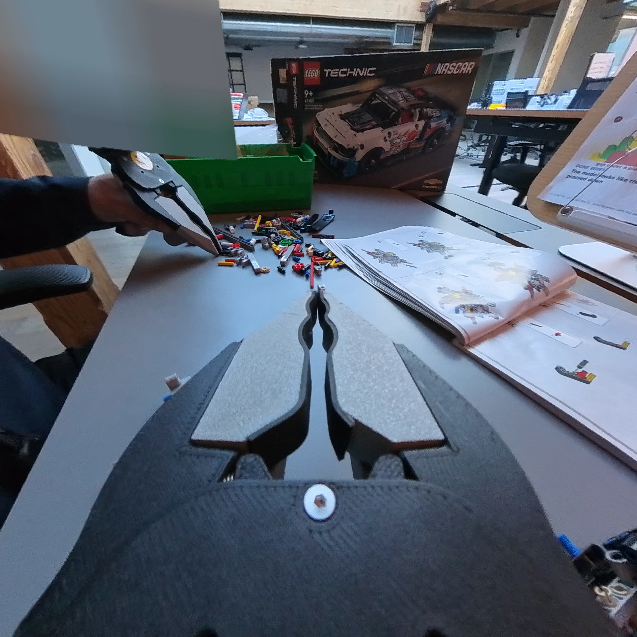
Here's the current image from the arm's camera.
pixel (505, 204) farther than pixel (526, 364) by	374 millimeters.
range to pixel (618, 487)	161 millimeters.
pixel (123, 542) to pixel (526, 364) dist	281 millimeters.
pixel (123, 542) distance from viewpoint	48 millimeters.
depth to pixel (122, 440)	186 millimeters.
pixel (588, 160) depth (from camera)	336 millimeters.
